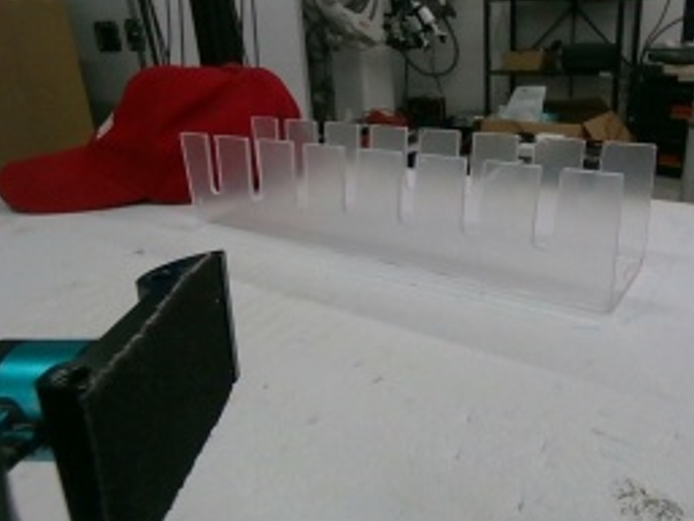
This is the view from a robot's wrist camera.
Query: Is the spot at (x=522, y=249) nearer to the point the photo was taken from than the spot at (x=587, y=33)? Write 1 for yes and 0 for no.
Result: 1
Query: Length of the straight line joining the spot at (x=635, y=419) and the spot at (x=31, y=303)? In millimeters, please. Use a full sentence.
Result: Measured point to point, the spot at (x=635, y=419) and the spot at (x=31, y=303) are 305 mm apart.
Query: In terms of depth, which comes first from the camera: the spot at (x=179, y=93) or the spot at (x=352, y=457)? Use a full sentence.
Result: Weighing the spot at (x=179, y=93) against the spot at (x=352, y=457) for camera distance, the nearer is the spot at (x=352, y=457).
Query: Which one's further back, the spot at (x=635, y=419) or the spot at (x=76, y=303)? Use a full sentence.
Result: Of the spot at (x=635, y=419) and the spot at (x=76, y=303), the more remote from the camera is the spot at (x=76, y=303).
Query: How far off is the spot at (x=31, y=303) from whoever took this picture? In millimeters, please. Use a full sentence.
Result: The spot at (x=31, y=303) is at a depth of 334 mm.
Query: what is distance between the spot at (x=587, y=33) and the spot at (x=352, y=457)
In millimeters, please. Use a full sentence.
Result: The actual distance between the spot at (x=587, y=33) and the spot at (x=352, y=457) is close to 3239 mm.
